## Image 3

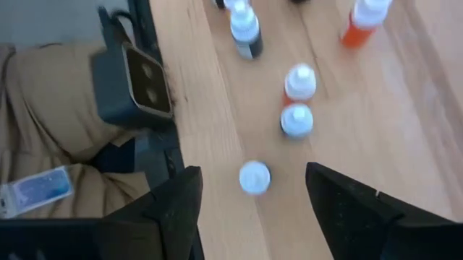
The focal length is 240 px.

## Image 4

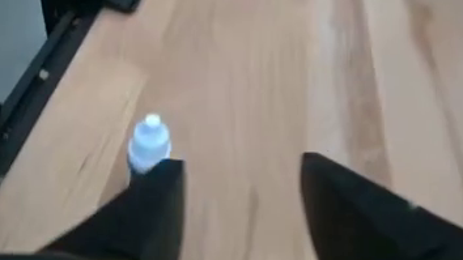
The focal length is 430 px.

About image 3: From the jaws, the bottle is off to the right as seen in the photo.
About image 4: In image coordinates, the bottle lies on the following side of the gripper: left.
